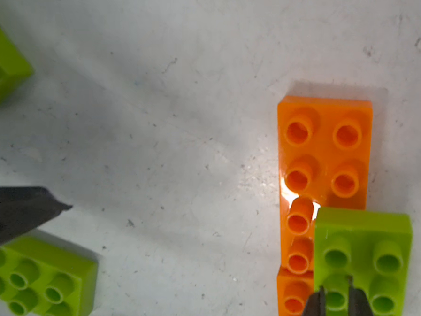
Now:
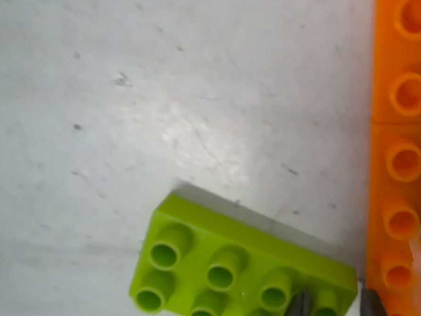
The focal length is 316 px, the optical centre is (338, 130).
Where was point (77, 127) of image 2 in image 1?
[103, 247]
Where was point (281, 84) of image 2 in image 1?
[224, 230]
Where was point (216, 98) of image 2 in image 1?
[185, 236]
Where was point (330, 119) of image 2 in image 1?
[257, 251]
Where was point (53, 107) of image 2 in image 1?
[90, 236]
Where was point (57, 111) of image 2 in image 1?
[92, 238]
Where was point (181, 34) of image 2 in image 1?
[162, 200]
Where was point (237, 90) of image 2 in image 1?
[197, 232]
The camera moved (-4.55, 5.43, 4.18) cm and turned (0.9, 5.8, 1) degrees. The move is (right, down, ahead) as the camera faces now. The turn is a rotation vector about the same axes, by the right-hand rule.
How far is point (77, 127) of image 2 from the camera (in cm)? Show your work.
In image 1: (103, 247)
Lens distortion: small, but non-square pixels can throw off triangulation
Depth by eye: about 8.9 cm
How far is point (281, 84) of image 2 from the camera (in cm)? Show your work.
In image 1: (224, 230)
Lens distortion: small, but non-square pixels can throw off triangulation
Depth by eye: about 8.7 cm
